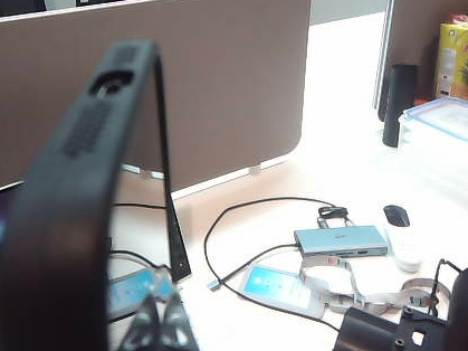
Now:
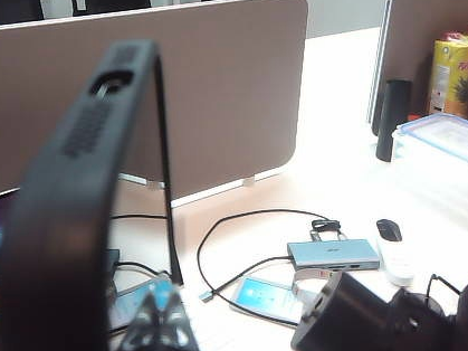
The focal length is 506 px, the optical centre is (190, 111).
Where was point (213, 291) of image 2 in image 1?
[220, 280]
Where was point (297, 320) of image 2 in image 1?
[305, 308]
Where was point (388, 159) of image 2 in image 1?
[394, 144]
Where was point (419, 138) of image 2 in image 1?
[426, 122]
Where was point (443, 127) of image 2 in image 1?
[451, 111]
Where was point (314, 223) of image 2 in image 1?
[321, 210]
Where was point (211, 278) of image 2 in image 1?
[218, 268]
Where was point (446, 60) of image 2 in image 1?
[452, 43]
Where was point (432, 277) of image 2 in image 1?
[441, 262]
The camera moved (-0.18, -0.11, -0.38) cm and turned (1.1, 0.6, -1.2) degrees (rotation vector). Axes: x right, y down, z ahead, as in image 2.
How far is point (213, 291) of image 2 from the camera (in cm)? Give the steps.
In image 1: (220, 280)
Lens distortion: small
With the camera's turn undone = (220, 280) rotated by (-1.1, -0.6, 1.2) degrees = (211, 291)
Shift in x = 211 - 213 = -2 px, too small to triangulate
Depth by eye ~ 69.0 cm
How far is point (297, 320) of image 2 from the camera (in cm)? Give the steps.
In image 1: (305, 308)
Lens distortion: small
With the camera's turn undone = (305, 308) rotated by (-1.1, -0.6, 1.2) degrees = (296, 321)
Shift in x = 296 - 297 = -1 px, too small to triangulate
Depth by eye ~ 64.0 cm
